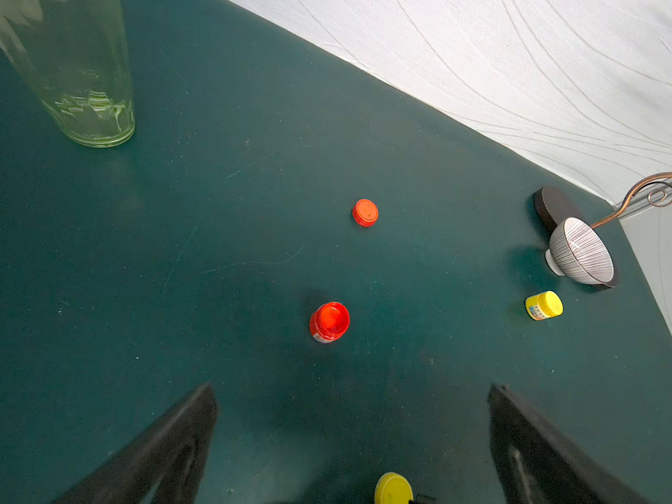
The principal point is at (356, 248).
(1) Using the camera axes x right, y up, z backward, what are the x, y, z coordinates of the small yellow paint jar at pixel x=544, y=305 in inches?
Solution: (10.7, -3.2, -15.8)
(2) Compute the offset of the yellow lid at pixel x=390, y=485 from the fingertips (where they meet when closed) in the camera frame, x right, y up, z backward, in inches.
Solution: (1.2, -5.6, -5.7)
